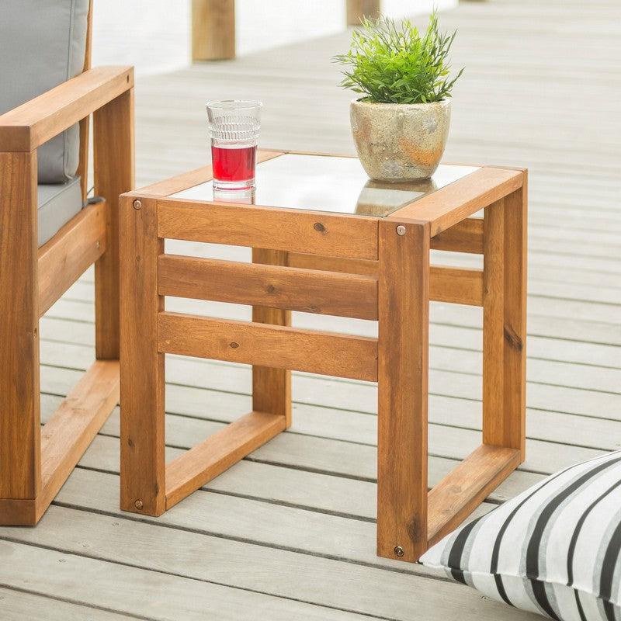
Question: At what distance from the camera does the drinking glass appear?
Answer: It's about 2.46 metres away.

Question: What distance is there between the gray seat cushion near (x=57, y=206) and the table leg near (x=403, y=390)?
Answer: 0.75 metres

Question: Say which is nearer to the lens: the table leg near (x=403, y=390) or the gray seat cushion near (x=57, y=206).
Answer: The closer one is the table leg.

